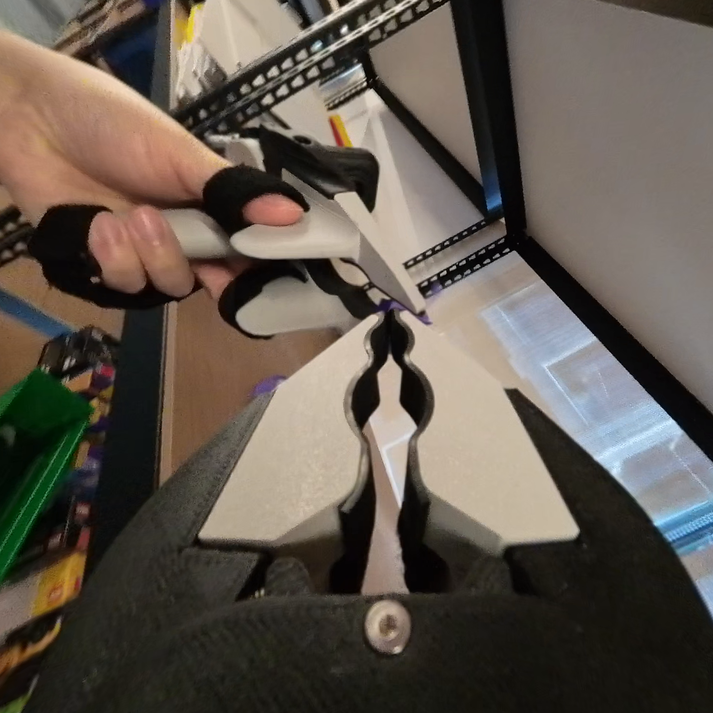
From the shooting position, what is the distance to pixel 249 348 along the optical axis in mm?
530

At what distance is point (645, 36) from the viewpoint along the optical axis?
1.356ft

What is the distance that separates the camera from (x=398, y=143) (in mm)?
1591

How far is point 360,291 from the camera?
193mm

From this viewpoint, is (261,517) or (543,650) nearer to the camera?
(543,650)

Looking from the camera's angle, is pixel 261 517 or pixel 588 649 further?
pixel 261 517

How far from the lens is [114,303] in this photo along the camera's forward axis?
0.669 feet

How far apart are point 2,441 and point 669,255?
103.8 cm

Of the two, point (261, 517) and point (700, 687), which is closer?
point (700, 687)

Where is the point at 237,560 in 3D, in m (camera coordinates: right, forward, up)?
(-0.018, 0.064, -0.031)

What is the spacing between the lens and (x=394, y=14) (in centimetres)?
62.7

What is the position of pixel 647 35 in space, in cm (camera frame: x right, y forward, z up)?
(33.0, 41.0, 36.4)

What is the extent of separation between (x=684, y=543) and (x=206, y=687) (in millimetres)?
812

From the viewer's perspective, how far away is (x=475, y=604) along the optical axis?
0.05m

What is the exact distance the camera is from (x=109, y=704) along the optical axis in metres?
0.05

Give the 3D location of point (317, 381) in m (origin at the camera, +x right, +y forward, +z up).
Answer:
(-0.009, 0.101, -0.006)

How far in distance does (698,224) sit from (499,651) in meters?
0.64

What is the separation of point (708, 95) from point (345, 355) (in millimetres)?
535

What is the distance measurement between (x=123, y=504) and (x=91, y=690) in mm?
277

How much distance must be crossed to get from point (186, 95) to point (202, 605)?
96.9 cm

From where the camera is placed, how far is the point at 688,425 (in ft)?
2.15
